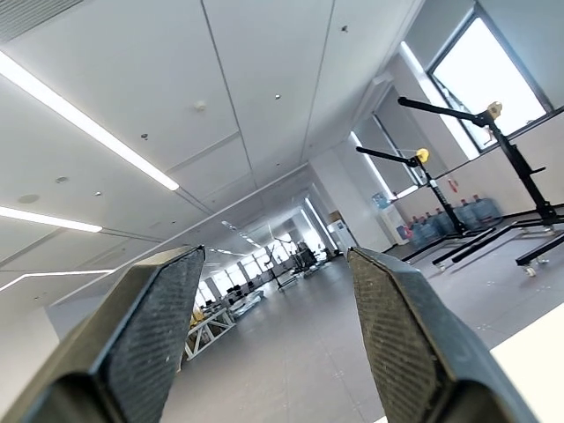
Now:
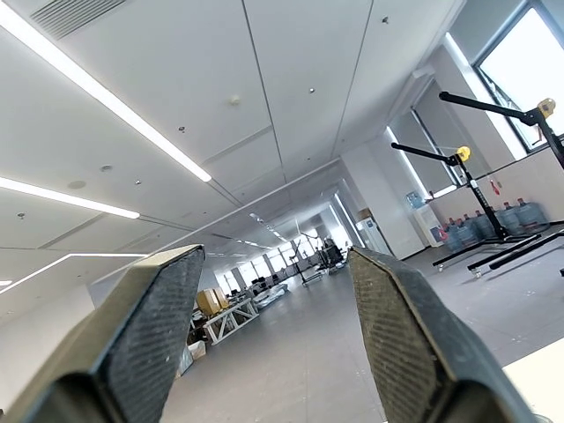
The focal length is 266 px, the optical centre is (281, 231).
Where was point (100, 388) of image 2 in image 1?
on the gripper
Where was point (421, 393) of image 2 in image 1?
on the gripper
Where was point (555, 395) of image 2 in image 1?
[528, 384]
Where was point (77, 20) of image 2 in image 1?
[25, 25]
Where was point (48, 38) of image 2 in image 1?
out of view
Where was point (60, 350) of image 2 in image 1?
on the gripper
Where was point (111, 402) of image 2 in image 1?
on the gripper
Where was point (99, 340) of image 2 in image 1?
on the gripper
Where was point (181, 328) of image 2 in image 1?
on the gripper
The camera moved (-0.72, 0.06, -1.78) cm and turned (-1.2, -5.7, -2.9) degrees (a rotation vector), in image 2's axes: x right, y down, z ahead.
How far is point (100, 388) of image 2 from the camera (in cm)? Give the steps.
Same point in image 1: it moves with the camera, so can't triangulate
Estimated depth ≈ 4.9 cm
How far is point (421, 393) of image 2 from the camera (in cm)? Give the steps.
Same point in image 1: it moves with the camera, so can't triangulate
Estimated depth ≈ 5.6 cm
